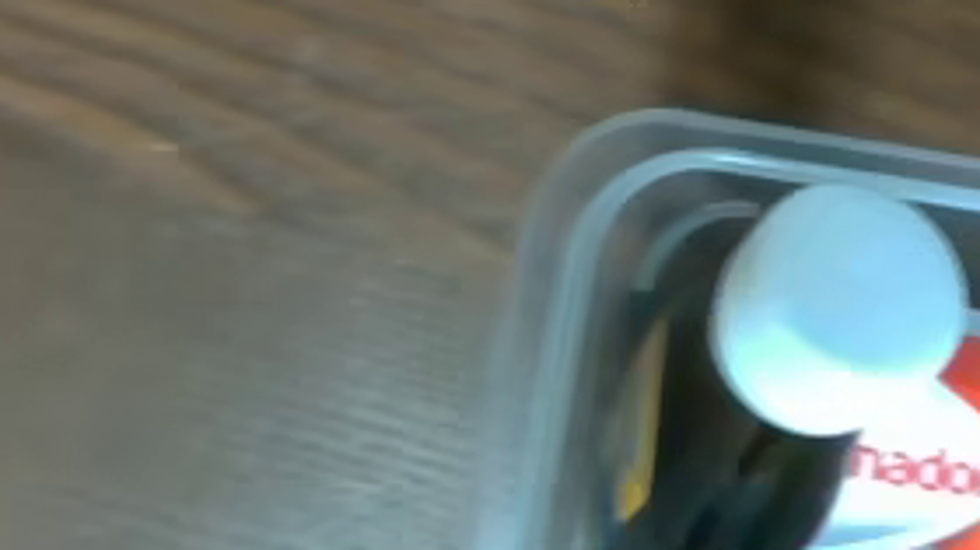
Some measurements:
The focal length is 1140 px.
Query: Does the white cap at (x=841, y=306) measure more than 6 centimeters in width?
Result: no
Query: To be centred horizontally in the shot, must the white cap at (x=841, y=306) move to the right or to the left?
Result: left
